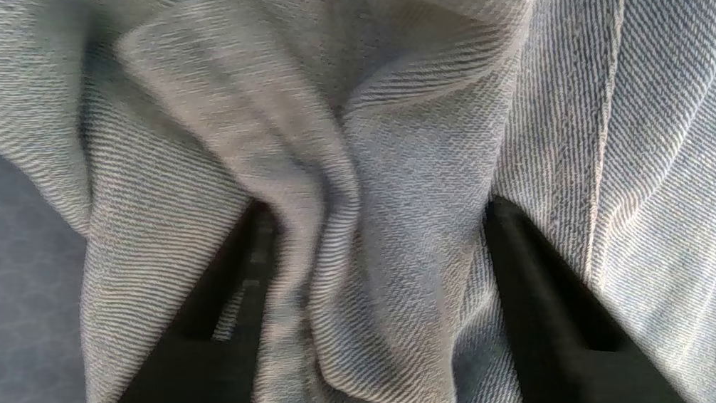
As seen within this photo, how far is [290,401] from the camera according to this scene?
0.416ft

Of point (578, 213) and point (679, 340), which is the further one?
point (679, 340)

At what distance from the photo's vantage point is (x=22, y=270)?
0.382 ft

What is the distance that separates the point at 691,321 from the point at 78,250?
209 mm

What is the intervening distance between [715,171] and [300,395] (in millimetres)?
147

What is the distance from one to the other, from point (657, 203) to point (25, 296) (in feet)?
0.619

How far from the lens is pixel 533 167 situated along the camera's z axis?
125 millimetres

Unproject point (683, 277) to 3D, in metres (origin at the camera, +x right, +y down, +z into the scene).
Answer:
(0.117, 0.027, 0.166)

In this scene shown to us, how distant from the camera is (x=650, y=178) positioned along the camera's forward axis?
0.411ft

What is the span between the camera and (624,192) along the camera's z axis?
126mm

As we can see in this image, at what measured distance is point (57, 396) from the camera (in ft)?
0.412

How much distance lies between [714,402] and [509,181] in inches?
6.34

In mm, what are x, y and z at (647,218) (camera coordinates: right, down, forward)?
(93, 6, 150)

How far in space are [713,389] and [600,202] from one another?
13.5cm

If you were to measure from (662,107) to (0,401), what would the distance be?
0.192 metres

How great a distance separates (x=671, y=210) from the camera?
15.3 centimetres

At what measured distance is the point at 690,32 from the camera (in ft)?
0.361

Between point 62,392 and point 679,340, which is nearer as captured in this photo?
point 62,392

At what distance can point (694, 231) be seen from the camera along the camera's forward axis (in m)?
0.158

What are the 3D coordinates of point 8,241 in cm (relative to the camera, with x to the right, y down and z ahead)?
(-9.0, 1.0, 11.4)
